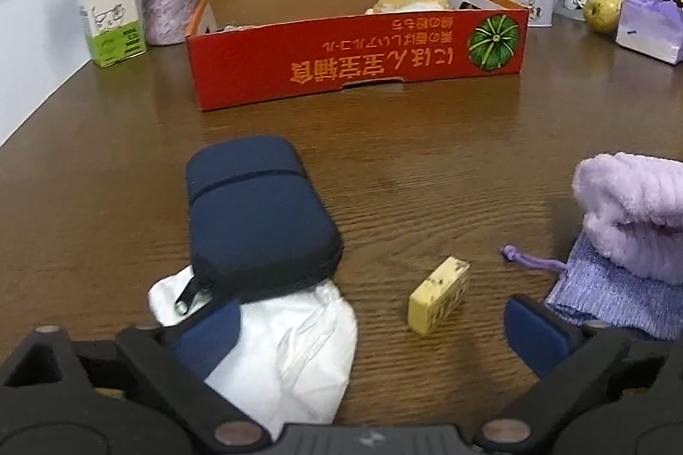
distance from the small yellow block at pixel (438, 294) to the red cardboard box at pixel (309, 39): 26.9 centimetres
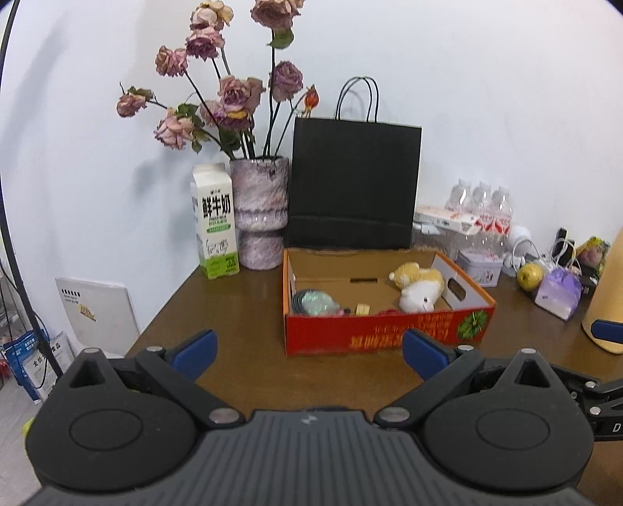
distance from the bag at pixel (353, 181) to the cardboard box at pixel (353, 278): 19.7 centimetres
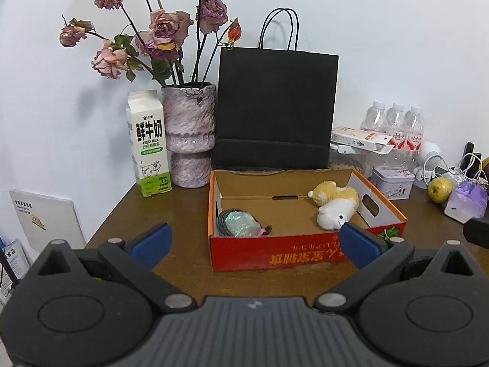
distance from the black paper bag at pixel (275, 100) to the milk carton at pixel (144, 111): 27.7 centimetres
